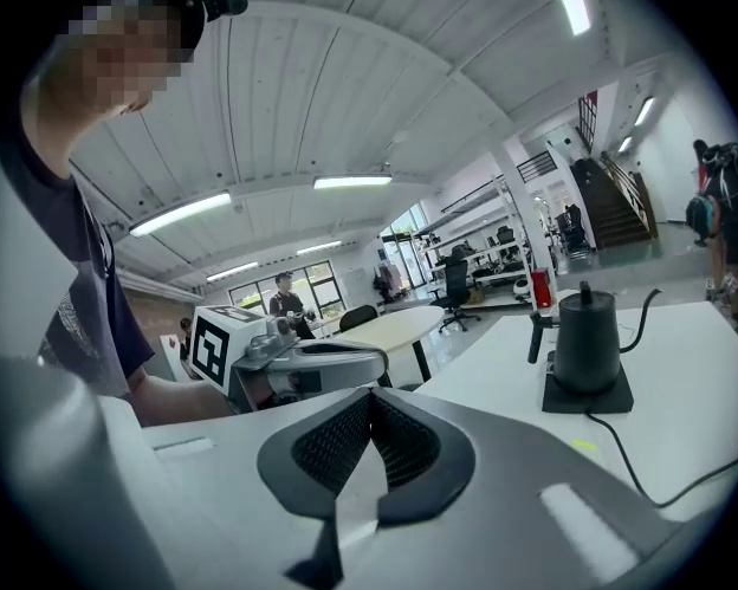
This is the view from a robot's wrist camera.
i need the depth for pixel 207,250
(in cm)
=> 269.0 cm.
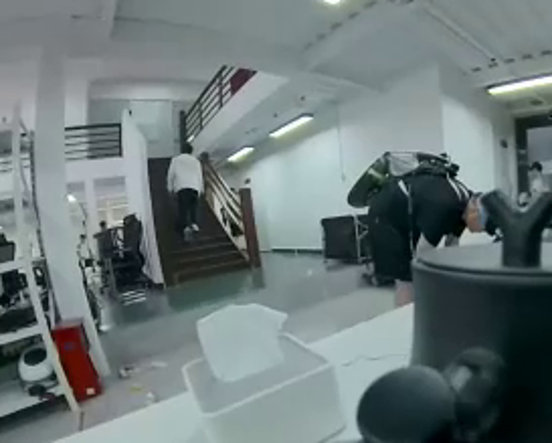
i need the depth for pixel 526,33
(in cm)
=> 230.2 cm.
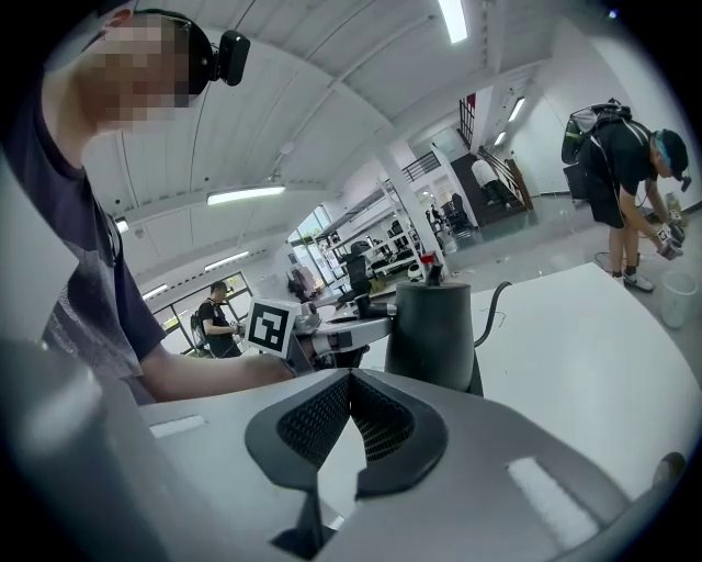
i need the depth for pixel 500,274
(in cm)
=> 170.6 cm.
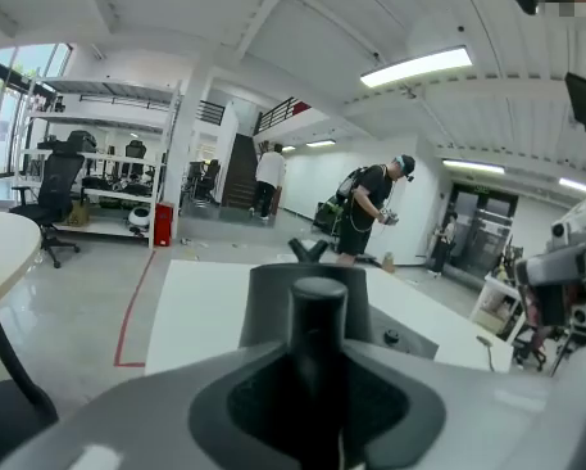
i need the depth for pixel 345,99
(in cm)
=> 294.9 cm.
